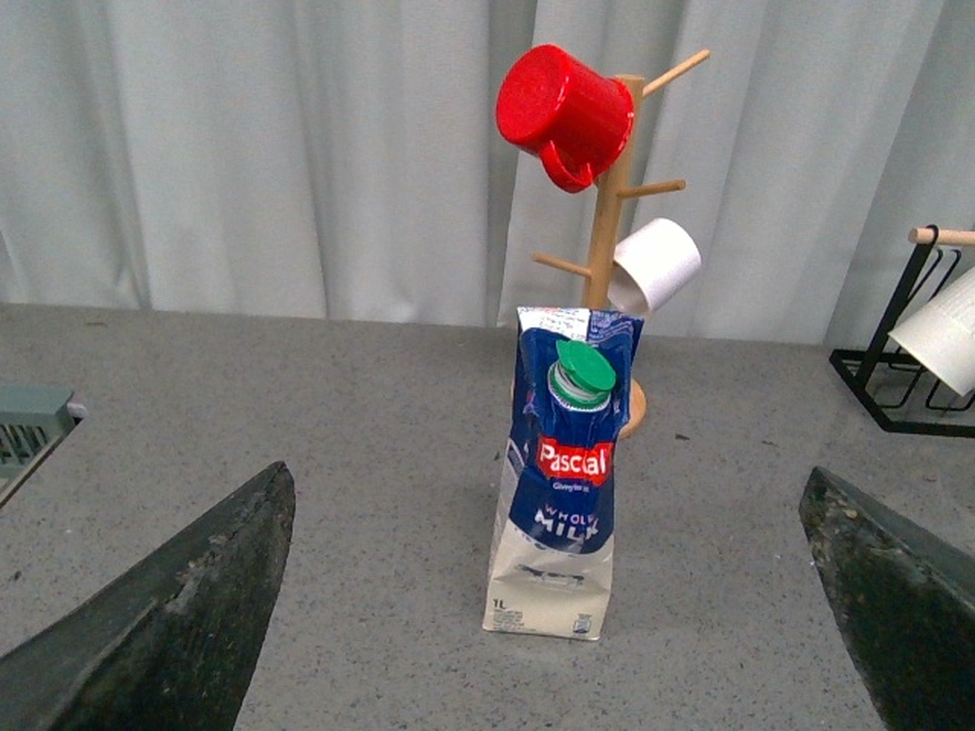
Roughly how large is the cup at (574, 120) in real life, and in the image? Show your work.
Actual span ≈ 9.3 cm
Endpoints: (513, 65), (616, 158)
Span in the image = √((616 − 513)² + (158 − 65)²) = 139 px
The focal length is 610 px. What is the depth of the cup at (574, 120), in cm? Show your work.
Distance = focal length × actual span / span in the image = 610 × 9.3 / 139 = 40.8 cm
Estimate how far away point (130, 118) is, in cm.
59.5
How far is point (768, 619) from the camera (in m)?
0.405
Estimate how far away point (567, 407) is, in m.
0.284
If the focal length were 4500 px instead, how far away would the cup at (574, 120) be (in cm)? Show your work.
Distance = focal length × actual span / span in the image = 4500 × 9.3 / 139 = 301.1 cm
